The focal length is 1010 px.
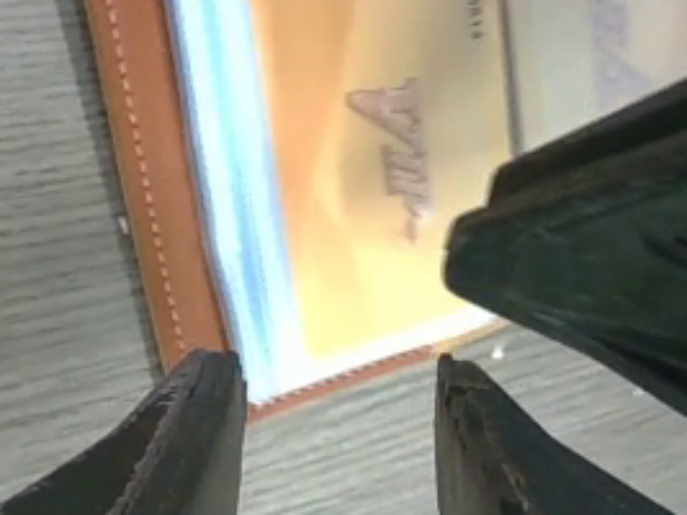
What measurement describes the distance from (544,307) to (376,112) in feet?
0.187

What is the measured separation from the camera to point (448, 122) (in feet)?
0.668

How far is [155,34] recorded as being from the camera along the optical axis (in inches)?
7.05

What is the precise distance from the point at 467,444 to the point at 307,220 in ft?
0.297

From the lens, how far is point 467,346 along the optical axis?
0.231 meters

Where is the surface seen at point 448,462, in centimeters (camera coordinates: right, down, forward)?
(1.3, 2.6, 12.9)

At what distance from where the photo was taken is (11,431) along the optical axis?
0.607 feet

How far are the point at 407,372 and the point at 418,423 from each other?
0.013 m

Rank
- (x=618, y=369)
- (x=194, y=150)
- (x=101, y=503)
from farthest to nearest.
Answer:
(x=194, y=150), (x=618, y=369), (x=101, y=503)

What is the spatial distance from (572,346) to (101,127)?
0.298 ft

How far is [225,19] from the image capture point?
179 mm

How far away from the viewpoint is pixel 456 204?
20.9 centimetres

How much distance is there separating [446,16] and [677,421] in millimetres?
135

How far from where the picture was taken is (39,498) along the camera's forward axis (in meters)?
0.092

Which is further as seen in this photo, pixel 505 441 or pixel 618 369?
pixel 618 369

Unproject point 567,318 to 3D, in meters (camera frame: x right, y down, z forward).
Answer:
(0.035, 0.010, 0.158)

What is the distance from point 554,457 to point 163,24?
0.367 feet

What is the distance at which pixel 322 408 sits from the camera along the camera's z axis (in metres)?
0.216

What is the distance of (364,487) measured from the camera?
225mm

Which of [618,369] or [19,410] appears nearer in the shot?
[618,369]

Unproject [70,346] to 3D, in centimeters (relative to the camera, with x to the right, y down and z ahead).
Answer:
(-5.0, 1.6, 18.7)

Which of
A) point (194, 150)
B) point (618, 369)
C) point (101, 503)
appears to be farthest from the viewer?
point (194, 150)
